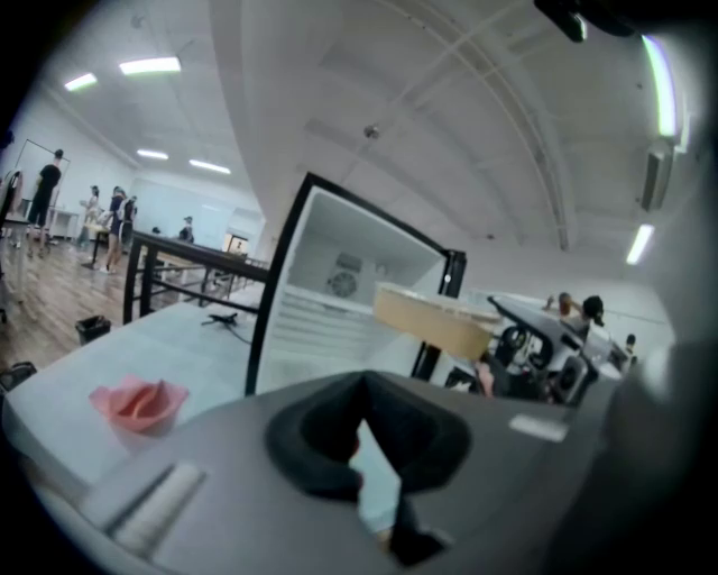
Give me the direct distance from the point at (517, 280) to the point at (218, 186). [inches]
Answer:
313.5 in
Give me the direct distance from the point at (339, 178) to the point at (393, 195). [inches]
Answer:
47.7 in
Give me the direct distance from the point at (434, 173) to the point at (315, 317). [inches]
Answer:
127.5 in
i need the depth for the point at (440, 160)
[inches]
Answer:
86.1 in
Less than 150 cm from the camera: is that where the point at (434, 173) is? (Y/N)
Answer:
N
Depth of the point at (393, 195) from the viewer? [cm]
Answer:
339.2 cm
